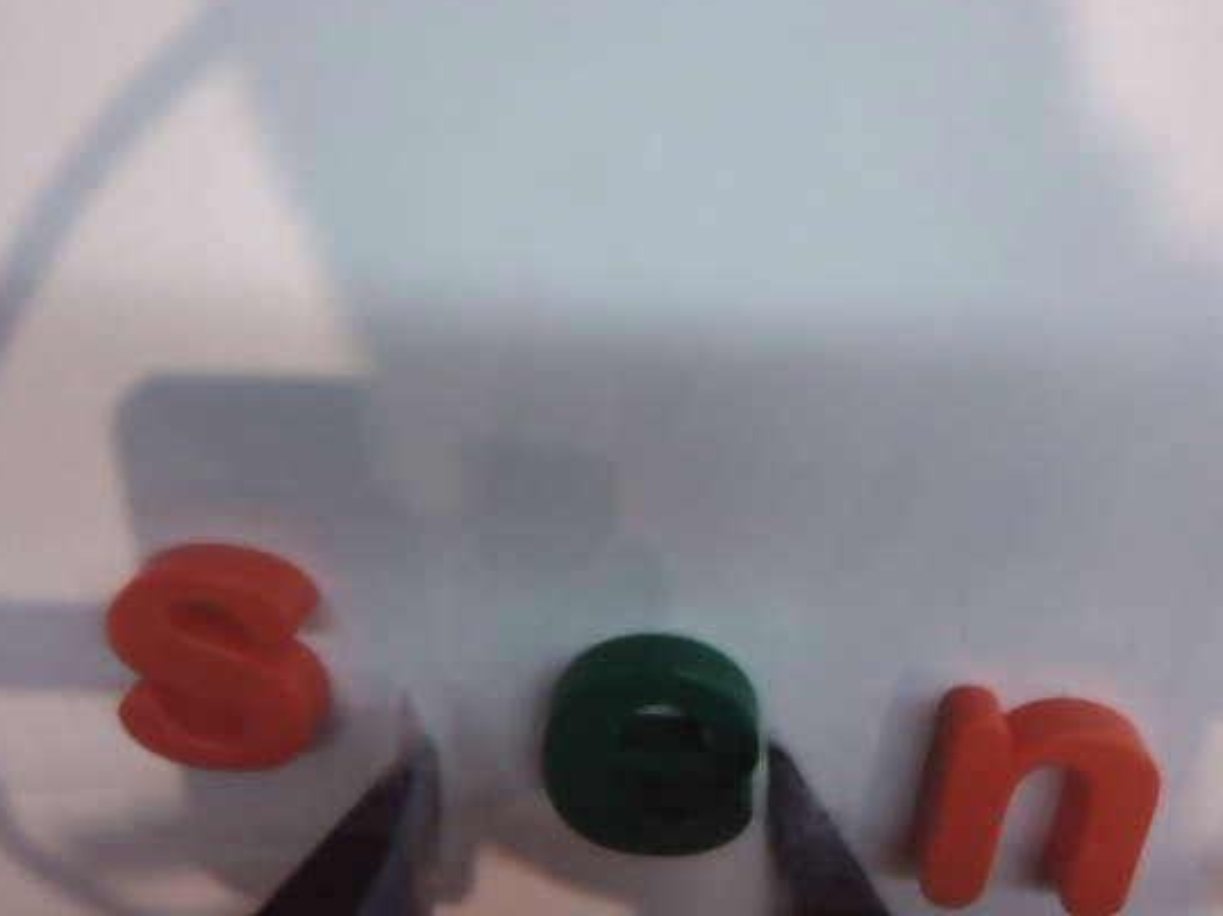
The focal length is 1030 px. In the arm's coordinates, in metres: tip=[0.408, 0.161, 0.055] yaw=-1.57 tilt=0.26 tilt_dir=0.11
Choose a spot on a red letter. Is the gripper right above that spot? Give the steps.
Red letter: at (233, 694)
Spot straight below the gripper: (608, 709)
Gap right in the image ≈ -0.037 m
Gap up in the image ≈ 0.002 m
Image right, in the arm's axes = (cos(yaw), sin(yaw)) = (cos(-1.57), sin(-1.57)) = (0.001, -1.000)
Image up, in the arm's axes = (-sin(yaw), cos(yaw)) = (1.000, 0.001)
Move = gap right × image right + gap up × image up = -0.037 × (0.001, -1.000) + 0.002 × (1.000, 0.001) = (0.002, 0.037) m
Goal = tip + move = (0.408, 0.161) + (0.002, 0.037) = (0.410, 0.198) m
Length of the move = √(0.002² + 0.037²) = 0.037 m
Lined up (within 0.02 m)? 0.037 ≥ 0.02, so no
